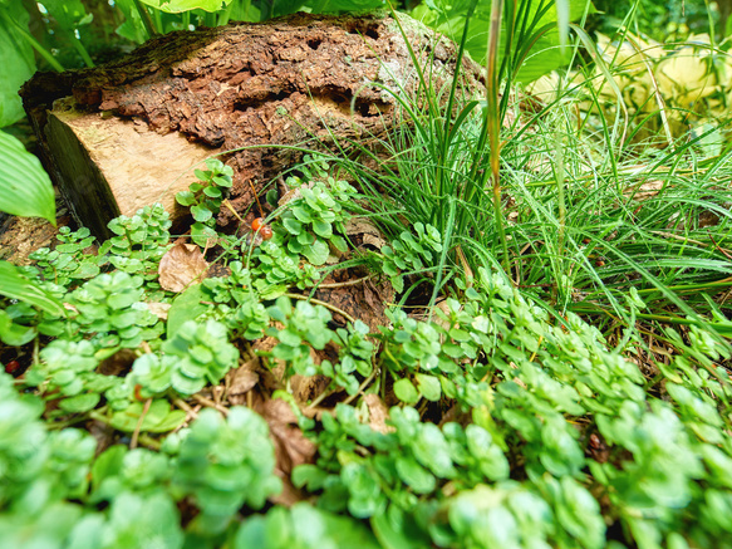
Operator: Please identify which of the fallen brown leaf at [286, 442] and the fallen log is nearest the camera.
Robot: the fallen brown leaf
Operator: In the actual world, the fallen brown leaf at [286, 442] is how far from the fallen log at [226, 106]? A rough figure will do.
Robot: 31 cm
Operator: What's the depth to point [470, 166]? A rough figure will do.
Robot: 46 cm
